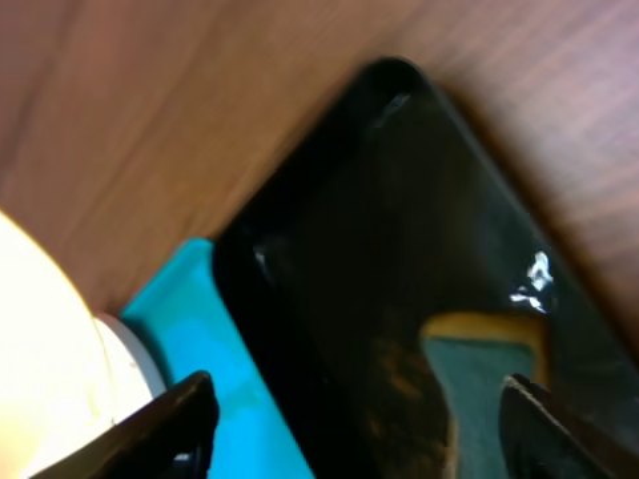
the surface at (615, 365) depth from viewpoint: 6.7 in
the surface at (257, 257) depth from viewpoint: 12.1 in
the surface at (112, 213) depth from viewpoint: 17.3 in
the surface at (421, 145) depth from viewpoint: 8.4 in
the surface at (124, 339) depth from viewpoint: 16.7 in
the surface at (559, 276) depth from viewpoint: 7.1 in
